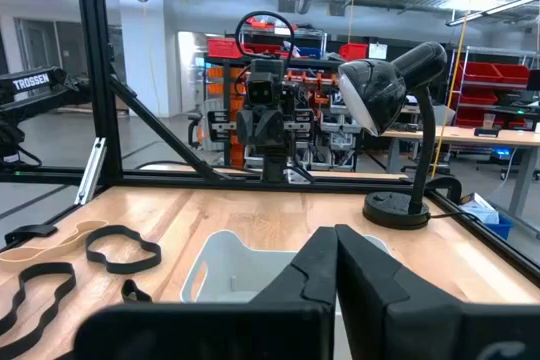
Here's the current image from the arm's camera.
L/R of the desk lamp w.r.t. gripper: Right
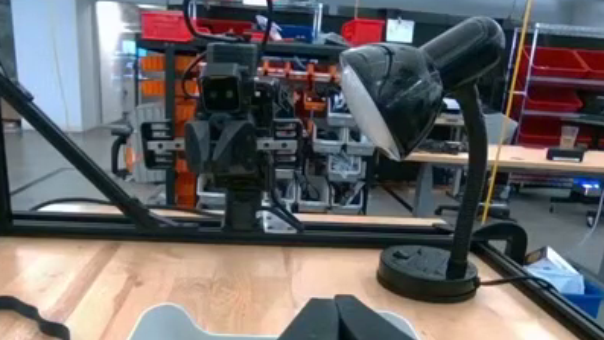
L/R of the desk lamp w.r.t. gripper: Right
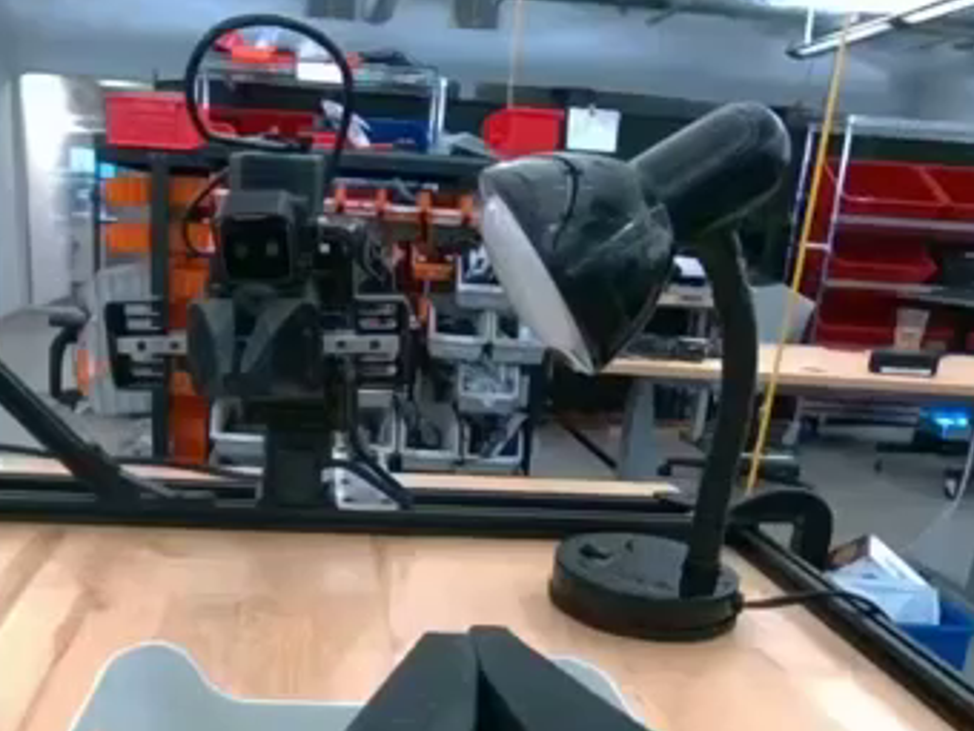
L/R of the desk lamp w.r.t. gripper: Right
